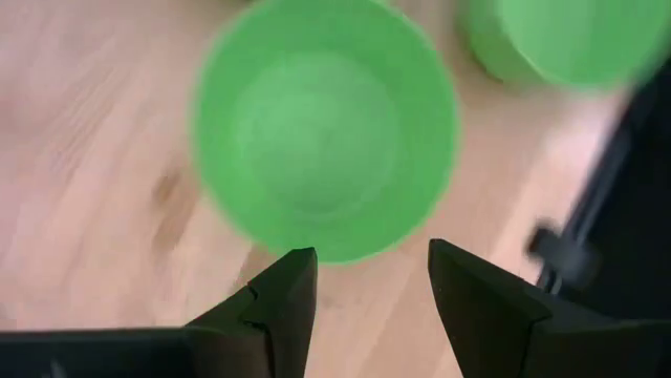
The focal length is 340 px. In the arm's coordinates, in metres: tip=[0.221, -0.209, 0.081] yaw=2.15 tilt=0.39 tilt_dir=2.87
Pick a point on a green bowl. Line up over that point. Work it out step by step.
Green bowl: at (325, 135)
Spot straight below the gripper: (314, 213)
Offset right in the image ≈ 0.009 m
Offset up in the image ≈ 0.043 m
Image right, in the arm's axes = (cos(yaw), sin(yaw)) = (cos(2.15), sin(2.15)) = (-0.547, 0.837)
Image up, in the arm's axes = (-sin(yaw), cos(yaw)) = (-0.837, -0.547)
Move = offset right · image right + offset up · image up = 0.009 · (-0.547, 0.837) + 0.043 · (-0.837, -0.547) = (-0.041, -0.016) m
New position = tip + move = (0.221, -0.209) + (-0.041, -0.016) = (0.180, -0.225) m
Distance to move = √((-0.041)² + (-0.016)²) = 0.044 m
Lined up before moving (within 0.02 m)? 0.044 ≥ 0.02, so no
